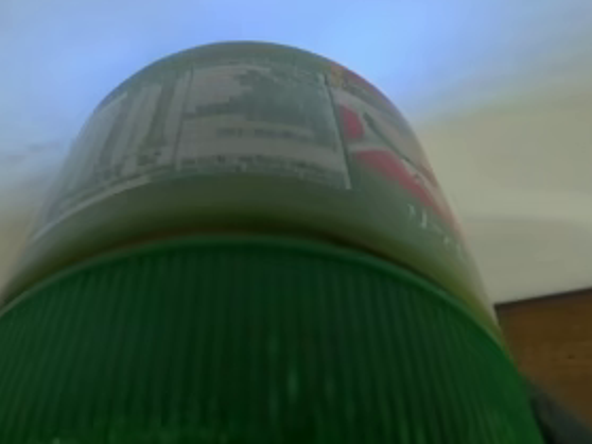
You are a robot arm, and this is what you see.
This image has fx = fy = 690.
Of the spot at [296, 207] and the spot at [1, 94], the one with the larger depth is the spot at [1, 94].
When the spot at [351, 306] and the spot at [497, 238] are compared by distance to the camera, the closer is the spot at [351, 306].
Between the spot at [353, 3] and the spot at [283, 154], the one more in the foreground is the spot at [283, 154].
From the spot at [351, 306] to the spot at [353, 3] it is 12.1 cm.
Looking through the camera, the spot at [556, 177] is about 23.1 cm away.
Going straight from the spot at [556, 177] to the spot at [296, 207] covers 17.4 cm.
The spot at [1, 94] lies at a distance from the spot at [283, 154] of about 13.9 cm.
